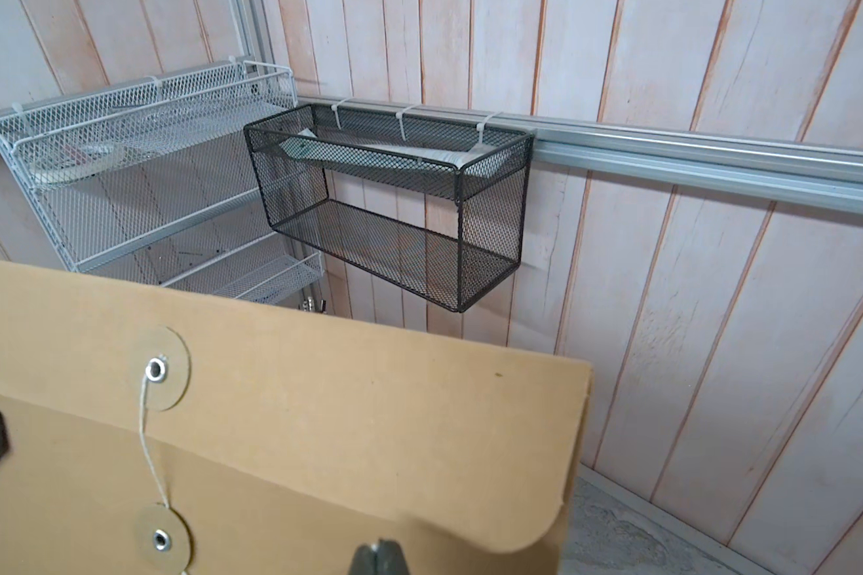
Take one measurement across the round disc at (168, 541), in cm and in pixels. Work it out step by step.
Physical span ≈ 2.4 cm
Edge pixels: (137, 516), (190, 560)
Apparent span = √((190 - 137)² + (560 - 516)²) = 69 px
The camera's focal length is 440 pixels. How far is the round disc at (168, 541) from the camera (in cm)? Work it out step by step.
Depth = focal length × physical span / apparent span = 440 × 2.4 / 69 = 15.3 cm
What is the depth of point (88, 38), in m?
0.54
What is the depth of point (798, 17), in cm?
30.7
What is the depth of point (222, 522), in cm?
13.3
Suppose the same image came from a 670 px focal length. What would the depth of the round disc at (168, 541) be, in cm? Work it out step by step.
Depth = focal length × physical span / apparent span = 670 × 2.4 / 69 = 23.3 cm
